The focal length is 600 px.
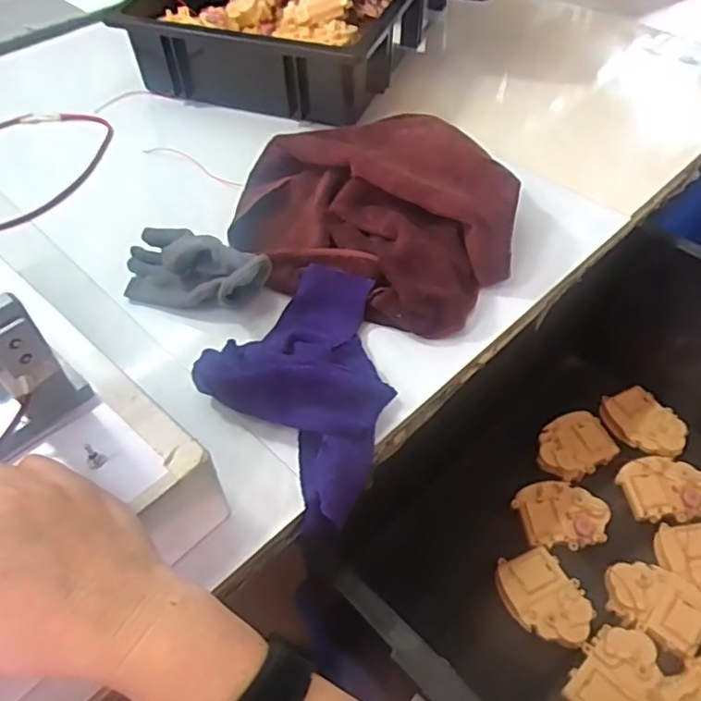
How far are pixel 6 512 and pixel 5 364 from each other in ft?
0.245

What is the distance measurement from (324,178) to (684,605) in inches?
21.40

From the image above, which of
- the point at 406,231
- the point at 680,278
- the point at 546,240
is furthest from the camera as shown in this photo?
the point at 680,278

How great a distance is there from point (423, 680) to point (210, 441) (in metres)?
0.207

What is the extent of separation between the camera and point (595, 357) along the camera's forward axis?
2.621ft

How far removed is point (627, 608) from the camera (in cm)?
59.5

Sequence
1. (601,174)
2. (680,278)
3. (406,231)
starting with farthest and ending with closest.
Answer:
(601,174)
(680,278)
(406,231)

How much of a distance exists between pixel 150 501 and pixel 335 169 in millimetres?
356

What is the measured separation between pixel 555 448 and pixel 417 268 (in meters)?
0.351

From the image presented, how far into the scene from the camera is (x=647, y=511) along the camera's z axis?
0.664 m

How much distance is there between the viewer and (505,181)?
507mm

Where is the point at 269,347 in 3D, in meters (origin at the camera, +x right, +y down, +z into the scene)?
(-0.058, -0.002, 0.432)

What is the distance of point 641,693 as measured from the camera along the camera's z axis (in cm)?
54.5

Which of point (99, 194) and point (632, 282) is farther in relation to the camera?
point (632, 282)

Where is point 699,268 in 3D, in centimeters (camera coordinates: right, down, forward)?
(37.0, -8.7, 63.8)

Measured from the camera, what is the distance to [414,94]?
2.323 feet

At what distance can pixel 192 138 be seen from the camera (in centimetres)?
70.2

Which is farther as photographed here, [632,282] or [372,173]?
[632,282]

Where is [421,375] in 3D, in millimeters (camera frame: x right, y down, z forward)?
(52, 19, 442)

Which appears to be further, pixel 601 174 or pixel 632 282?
pixel 601 174

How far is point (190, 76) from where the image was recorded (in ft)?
2.242

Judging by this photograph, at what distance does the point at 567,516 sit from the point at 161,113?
2.102 feet

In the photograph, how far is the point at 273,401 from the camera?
0.411 m
